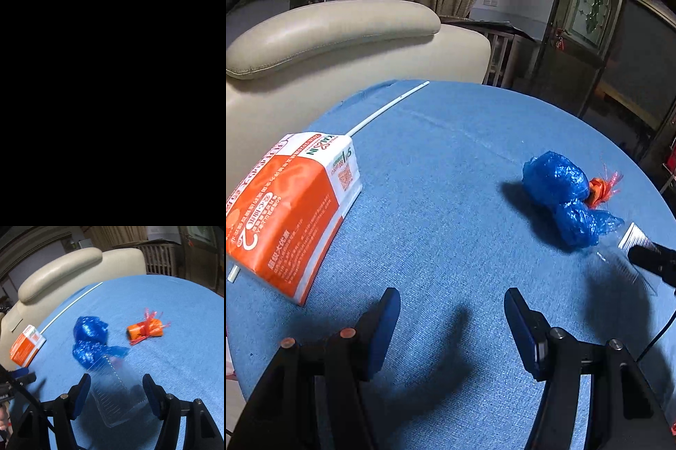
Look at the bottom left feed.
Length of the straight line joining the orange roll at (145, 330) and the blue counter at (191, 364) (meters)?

0.100 m.

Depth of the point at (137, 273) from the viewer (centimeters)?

64.4 cm.

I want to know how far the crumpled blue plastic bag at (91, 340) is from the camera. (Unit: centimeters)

16.6 cm.

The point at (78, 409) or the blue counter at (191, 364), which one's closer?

The point at (78, 409).

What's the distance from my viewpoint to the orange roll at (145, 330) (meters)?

0.178 m.

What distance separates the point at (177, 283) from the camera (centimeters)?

33.8 cm.

